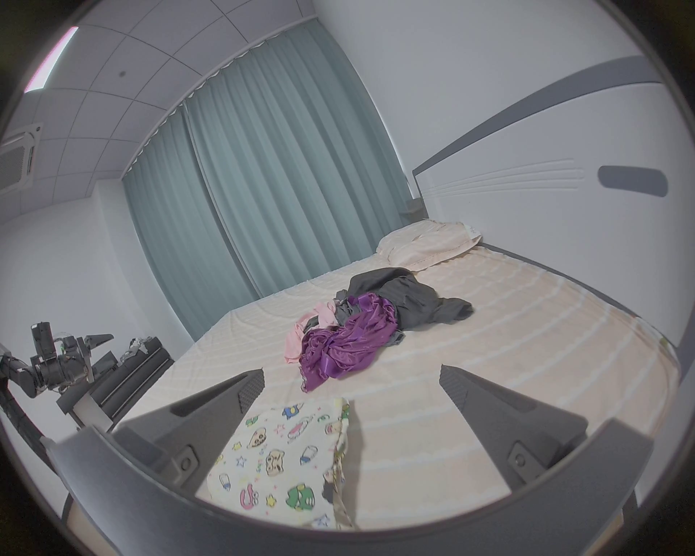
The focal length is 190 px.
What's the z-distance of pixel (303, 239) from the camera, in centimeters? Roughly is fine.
165
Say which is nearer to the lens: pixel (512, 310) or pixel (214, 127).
pixel (512, 310)
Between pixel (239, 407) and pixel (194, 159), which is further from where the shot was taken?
pixel (194, 159)
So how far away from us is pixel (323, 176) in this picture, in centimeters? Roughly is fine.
147
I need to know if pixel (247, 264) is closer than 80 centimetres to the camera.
Nope
